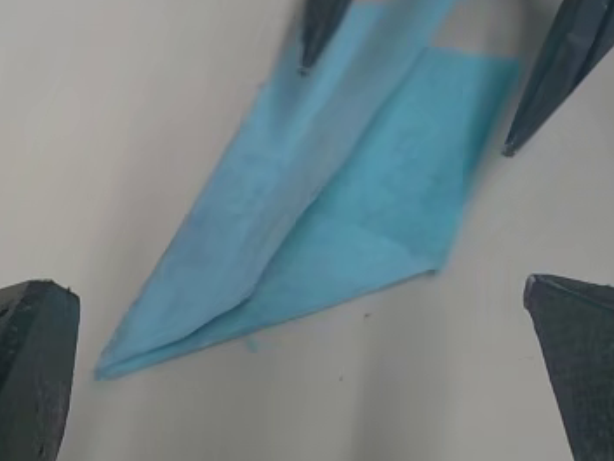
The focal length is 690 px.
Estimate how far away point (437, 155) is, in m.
0.207
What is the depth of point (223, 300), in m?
0.189
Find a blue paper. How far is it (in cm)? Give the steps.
Pixel: (331, 202)
Opposite edges: (237, 134), (444, 260)
Apparent size = √((444 - 237)² + (260 - 134)²) = 242 px
Physical size ≈ 7.2 cm
Distance from the camera = focal length × physical size / apparent size = 690 × 7.2 / 242 = 20.5 cm
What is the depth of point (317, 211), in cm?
20.1
